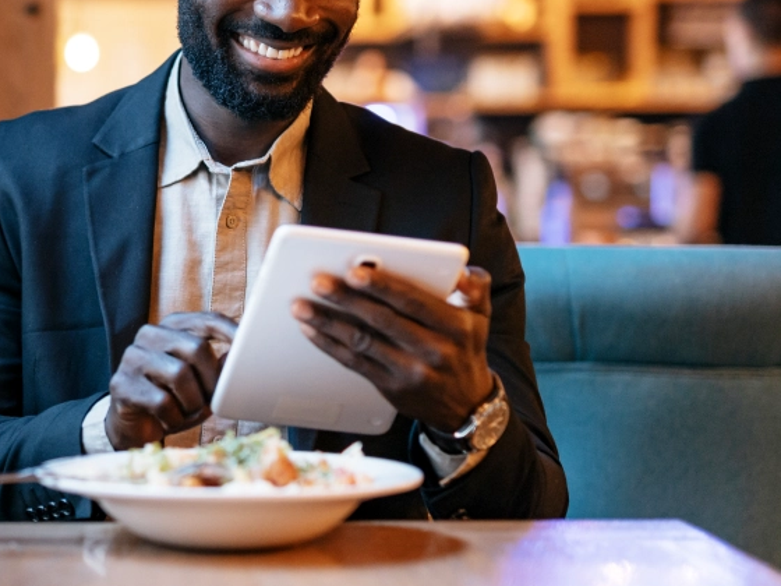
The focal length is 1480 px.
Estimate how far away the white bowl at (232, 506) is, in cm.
100.4
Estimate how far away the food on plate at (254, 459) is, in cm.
109.0
